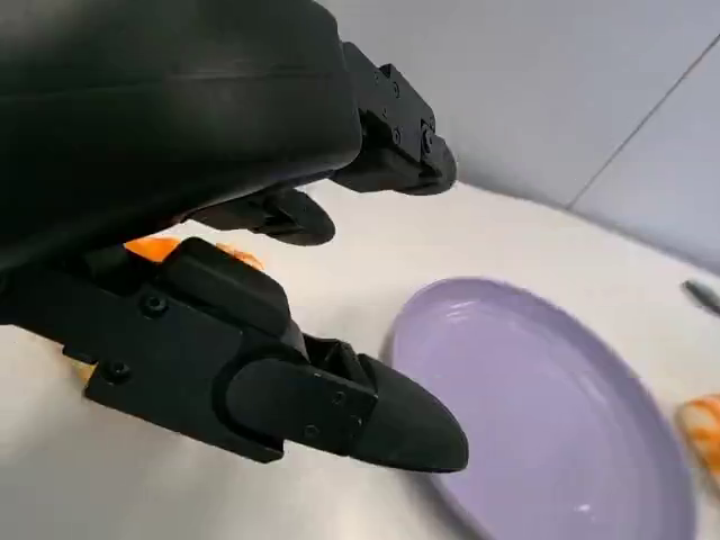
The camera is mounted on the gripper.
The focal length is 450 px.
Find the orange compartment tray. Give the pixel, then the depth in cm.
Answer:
Not in this picture.
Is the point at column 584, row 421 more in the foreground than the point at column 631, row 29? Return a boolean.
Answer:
True
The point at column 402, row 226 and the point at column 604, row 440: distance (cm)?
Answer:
22.8 cm.
